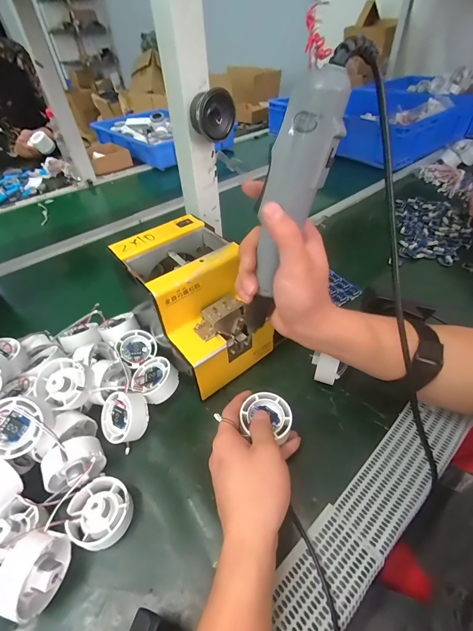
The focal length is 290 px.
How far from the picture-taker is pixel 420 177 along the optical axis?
2.702 ft

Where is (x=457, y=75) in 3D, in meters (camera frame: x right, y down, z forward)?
(0.833, -0.907, 1.109)

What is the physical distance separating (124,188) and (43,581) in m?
1.01

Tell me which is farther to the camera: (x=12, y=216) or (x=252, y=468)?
(x=12, y=216)

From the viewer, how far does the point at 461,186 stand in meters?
0.62

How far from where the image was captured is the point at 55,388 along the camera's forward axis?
30.8 cm

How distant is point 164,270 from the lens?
40.3 cm

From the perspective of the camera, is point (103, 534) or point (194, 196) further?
point (194, 196)

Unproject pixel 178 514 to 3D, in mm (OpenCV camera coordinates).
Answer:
(-55, 188, 278)

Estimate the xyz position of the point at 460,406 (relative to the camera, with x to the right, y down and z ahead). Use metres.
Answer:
(0.221, 0.090, 0.290)

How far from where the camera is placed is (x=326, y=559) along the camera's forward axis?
252 mm

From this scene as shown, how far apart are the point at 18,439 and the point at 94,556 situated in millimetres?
129

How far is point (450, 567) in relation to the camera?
14.98 inches

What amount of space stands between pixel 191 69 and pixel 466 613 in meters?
0.68

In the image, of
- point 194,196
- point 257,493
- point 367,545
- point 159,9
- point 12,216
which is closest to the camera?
point 257,493

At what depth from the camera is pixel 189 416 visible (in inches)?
14.11

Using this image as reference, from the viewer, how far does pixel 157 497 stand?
292mm

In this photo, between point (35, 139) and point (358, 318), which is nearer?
point (358, 318)

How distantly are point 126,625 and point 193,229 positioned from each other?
39.8 cm

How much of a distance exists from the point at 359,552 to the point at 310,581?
0.05 meters

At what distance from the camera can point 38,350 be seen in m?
0.39

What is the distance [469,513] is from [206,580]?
16.76 inches

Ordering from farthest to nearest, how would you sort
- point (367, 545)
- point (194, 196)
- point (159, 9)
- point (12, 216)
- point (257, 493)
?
point (12, 216)
point (194, 196)
point (159, 9)
point (367, 545)
point (257, 493)
